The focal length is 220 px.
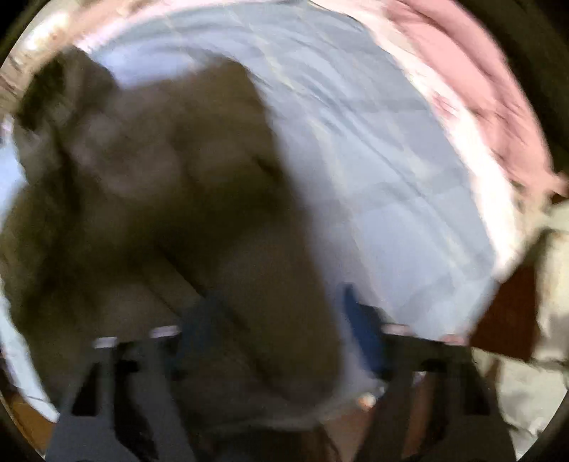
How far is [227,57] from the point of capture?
0.272m
